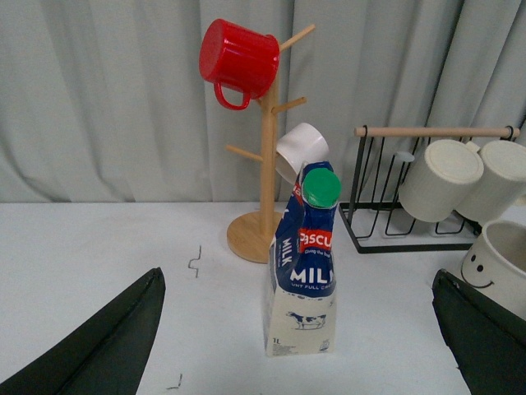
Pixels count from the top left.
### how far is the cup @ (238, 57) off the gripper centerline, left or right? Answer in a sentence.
For the fingers to line up with the cup @ (238, 57), the hand should shift 3.4 centimetres to the left.

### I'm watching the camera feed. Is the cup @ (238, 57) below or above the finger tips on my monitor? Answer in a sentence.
In the photo, the cup @ (238, 57) is above the finger tips.

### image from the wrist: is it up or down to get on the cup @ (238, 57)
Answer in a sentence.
Judging by the wrist camera, the tool tip reaches alignment with the cup @ (238, 57) by moving up.

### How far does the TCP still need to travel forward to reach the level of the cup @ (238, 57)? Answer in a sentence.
To be level with the cup @ (238, 57), the gripper must still advance 29.8 centimetres.

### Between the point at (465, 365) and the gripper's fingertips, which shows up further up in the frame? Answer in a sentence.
In the frame, the gripper's fingertips appear further up.

